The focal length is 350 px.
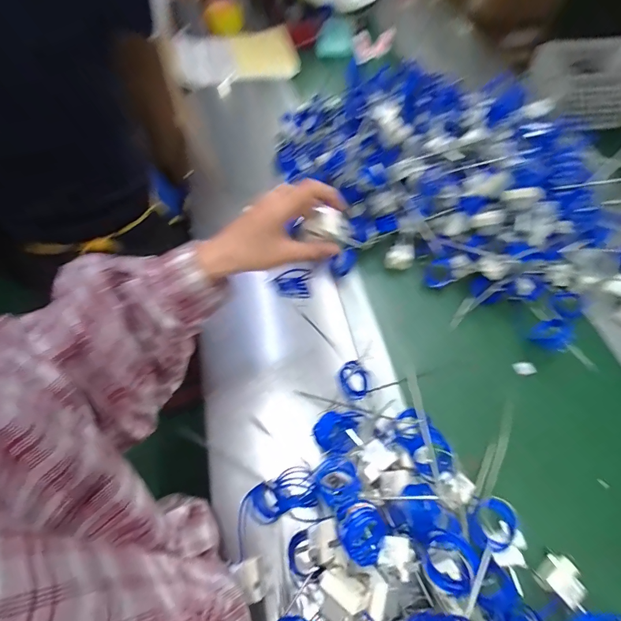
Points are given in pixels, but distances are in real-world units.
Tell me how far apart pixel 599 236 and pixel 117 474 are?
70.3 cm

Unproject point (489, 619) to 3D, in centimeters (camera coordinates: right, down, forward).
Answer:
(16.6, 28.6, 31.9)

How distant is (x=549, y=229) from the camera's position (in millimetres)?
511

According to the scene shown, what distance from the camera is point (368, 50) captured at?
1017 mm

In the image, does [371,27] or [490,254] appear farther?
[371,27]

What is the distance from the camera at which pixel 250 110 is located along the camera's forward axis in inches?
37.93

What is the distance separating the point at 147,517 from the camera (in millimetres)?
290

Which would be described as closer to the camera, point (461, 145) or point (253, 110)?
point (461, 145)

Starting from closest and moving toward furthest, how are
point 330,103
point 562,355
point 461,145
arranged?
1. point 562,355
2. point 461,145
3. point 330,103

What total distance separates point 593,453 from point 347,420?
1.193 ft

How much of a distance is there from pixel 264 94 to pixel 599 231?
2.829ft

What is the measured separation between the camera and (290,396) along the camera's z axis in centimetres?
71.2

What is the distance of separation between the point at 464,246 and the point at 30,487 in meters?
0.596

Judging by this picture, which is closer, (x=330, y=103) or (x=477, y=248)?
(x=477, y=248)

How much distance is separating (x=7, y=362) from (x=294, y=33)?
1148 mm

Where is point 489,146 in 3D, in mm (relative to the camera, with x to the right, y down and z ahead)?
(322, -294, 622)

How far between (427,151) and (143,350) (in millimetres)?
547

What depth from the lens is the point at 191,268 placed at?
31.7cm

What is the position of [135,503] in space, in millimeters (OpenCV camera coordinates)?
(-142, 157, 281)

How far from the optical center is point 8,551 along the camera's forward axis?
161 millimetres

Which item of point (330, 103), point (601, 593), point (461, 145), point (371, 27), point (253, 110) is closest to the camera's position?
point (601, 593)

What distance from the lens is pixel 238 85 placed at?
3.017 ft

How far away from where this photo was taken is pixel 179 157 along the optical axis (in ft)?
3.017
